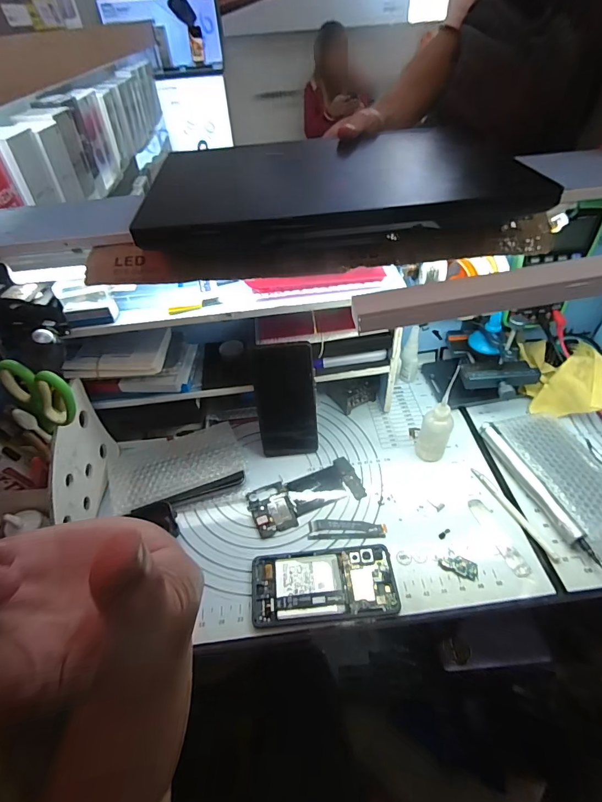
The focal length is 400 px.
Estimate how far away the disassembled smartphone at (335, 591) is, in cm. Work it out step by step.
Edge pixels: (251, 595), (395, 580)
Actual span across the view ≈ 15.8 cm
Span in pixels = √((395 - 251)² + (595 - 580)²) = 145 px
Depth = focal length × actual span / span in pixels = 400 × 15.8 / 145 = 43.6 cm
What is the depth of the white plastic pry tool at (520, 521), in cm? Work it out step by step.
Edge pixels: (474, 468), (558, 562)
Actual span across the view ≈ 15.3 cm
Span in pixels = √((558 - 474)² + (562 - 468)²) = 126 px
Depth = focal length × actual span / span in pixels = 400 × 15.3 / 126 = 48.6 cm
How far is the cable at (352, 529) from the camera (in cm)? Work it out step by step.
Edge pixels: (308, 529), (386, 528)
Actual span across the view ≈ 9.3 cm
Span in pixels = √((386 - 308)² + (529 - 528)²) = 78 px
Depth = focal length × actual span / span in pixels = 400 × 9.3 / 78 = 47.7 cm
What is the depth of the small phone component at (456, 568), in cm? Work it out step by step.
Edge pixels: (438, 559), (478, 576)
Actual span across the view ≈ 4.9 cm
Span in pixels = √((478 - 438)² + (576 - 559)²) = 43 px
Depth = focal length × actual span / span in pixels = 400 × 4.9 / 43 = 45.6 cm
